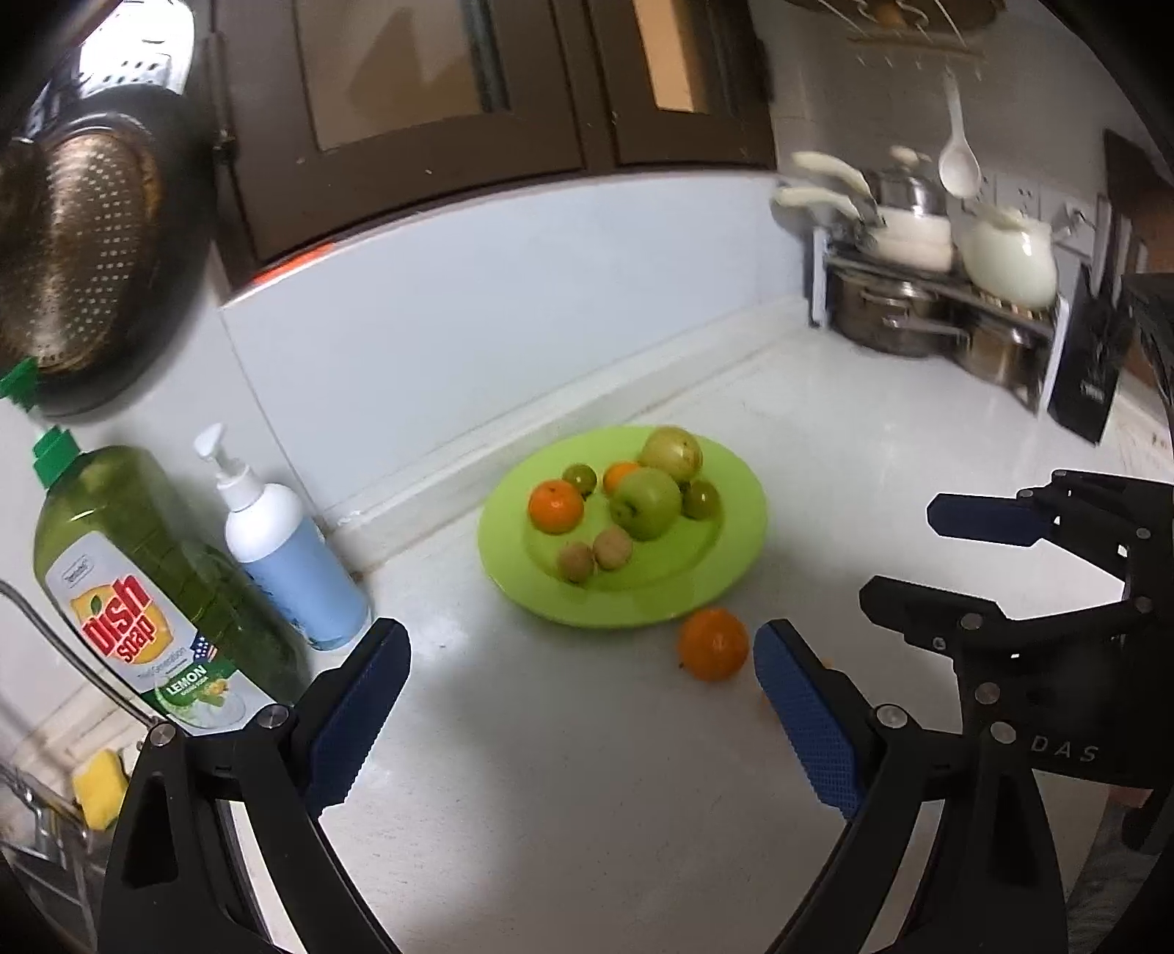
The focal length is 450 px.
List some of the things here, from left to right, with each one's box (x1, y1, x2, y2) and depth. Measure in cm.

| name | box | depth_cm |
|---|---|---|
| white pump bottle | [194, 423, 373, 650] | 22.1 |
| green plate | [478, 426, 766, 628] | 29.9 |
| orange fruit | [528, 479, 584, 535] | 33.4 |
| small green fruit | [561, 463, 597, 498] | 36.6 |
| green apple | [609, 467, 682, 541] | 30.8 |
| green apple | [638, 426, 703, 484] | 34.1 |
| orange fruit | [677, 607, 750, 682] | 22.3 |
| small green fruit | [682, 480, 721, 520] | 32.6 |

